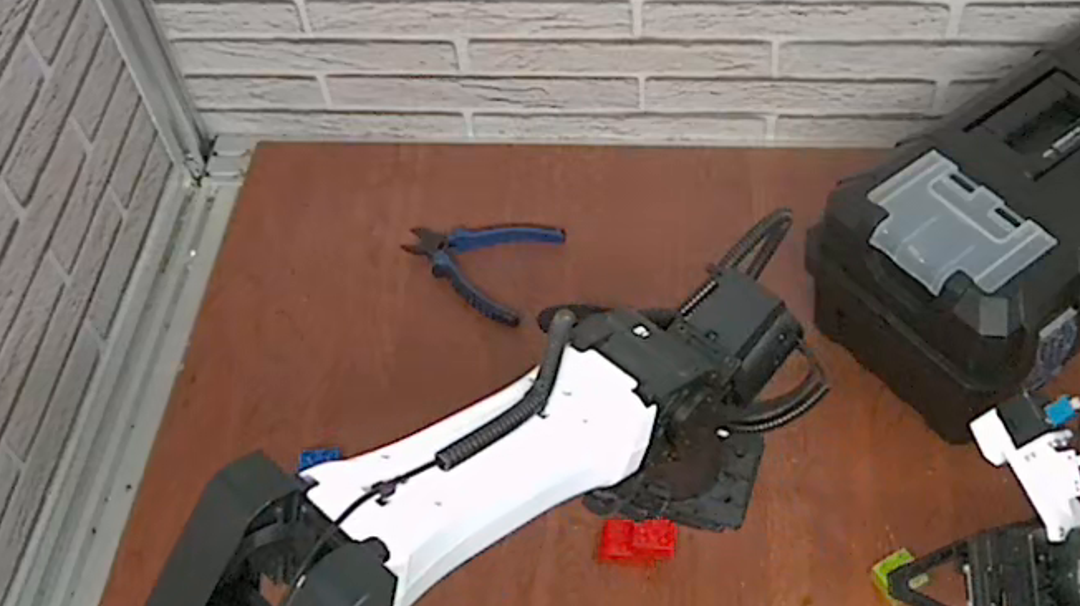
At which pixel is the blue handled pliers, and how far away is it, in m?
(443, 250), 1.125 m
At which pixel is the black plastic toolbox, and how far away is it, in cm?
(948, 275), 90.5 cm
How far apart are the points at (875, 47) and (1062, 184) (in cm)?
28.3
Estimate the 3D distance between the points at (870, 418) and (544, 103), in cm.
47.3
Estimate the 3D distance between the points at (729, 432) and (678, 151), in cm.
49.5
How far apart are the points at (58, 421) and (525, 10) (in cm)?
55.1
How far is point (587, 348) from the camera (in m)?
0.63
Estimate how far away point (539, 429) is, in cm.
56.5
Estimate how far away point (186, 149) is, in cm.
124.0
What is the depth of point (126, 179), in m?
1.15
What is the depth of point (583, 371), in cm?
61.3
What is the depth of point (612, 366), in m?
0.62
